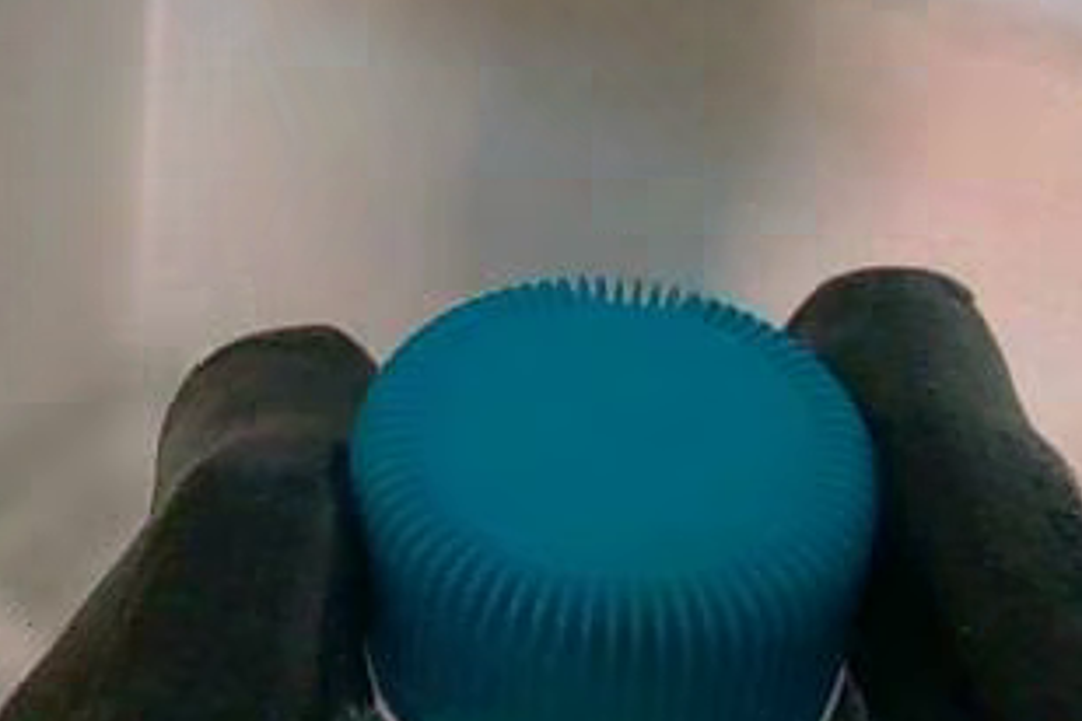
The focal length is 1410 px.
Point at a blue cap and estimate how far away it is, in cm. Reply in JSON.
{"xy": [614, 484], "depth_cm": 7.7}
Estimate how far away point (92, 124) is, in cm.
34.0
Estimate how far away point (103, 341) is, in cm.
38.2
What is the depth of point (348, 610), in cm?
7.4
